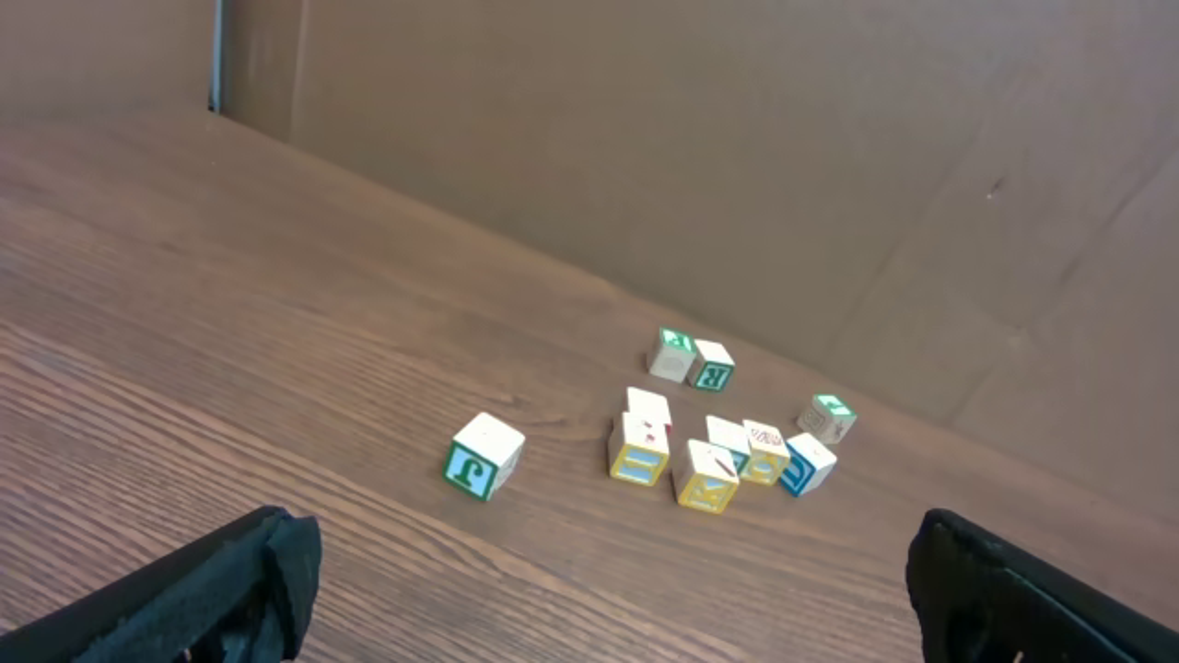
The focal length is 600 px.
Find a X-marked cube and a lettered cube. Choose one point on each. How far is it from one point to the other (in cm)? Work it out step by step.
X-marked cube: at (636, 448), depth ≈ 36.1 cm
Lettered cube: at (706, 481), depth ≈ 36.5 cm
Gap across the image ≈ 4.8 cm
Depth gap = 36.5 - 36.1 = 0.4 cm
Total distance = √(gap across the image² + depth gap²) = √(4.8² + 0.4²) = 4.8 cm
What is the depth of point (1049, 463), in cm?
61.0
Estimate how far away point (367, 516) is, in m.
0.288
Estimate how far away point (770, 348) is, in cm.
62.9
